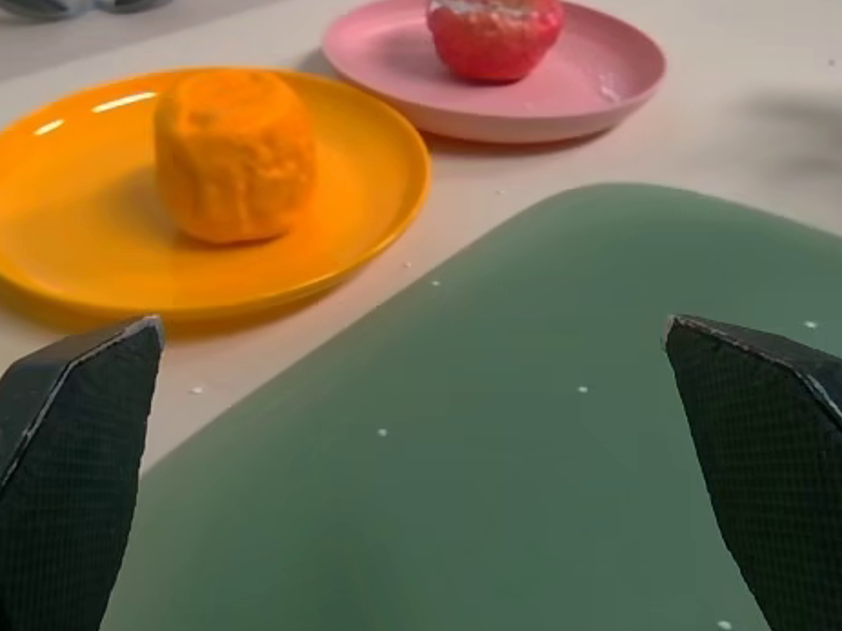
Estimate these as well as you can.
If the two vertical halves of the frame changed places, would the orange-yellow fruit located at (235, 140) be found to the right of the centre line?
yes
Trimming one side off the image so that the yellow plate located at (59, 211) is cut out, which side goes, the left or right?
left
